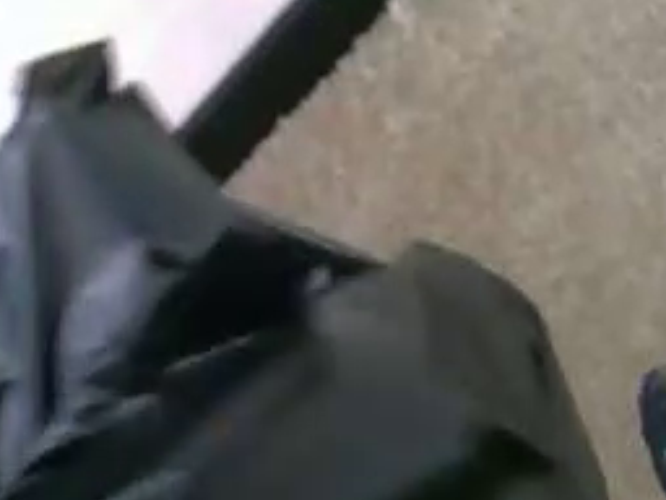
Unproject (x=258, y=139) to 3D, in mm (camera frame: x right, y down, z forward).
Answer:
(-53, -57, 593)

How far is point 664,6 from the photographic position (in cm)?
48.3

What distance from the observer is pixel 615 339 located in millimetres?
440

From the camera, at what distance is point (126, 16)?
509mm

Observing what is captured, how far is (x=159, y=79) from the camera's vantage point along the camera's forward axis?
54.3cm

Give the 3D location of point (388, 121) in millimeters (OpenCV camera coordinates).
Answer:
(31, -58, 547)

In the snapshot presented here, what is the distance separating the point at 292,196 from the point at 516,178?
5.72 inches

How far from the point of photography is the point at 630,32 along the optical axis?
48.7 centimetres

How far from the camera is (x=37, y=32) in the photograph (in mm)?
486

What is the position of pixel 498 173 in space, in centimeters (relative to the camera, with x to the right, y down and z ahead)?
(8.7, -3.0, 50.0)

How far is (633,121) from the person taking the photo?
471 millimetres

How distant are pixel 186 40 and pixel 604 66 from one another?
9.38 inches

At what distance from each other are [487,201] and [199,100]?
0.194 metres

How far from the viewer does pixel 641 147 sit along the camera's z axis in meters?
0.465

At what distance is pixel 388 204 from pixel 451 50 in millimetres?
78

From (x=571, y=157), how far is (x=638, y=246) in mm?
53

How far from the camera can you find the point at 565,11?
1.672 feet
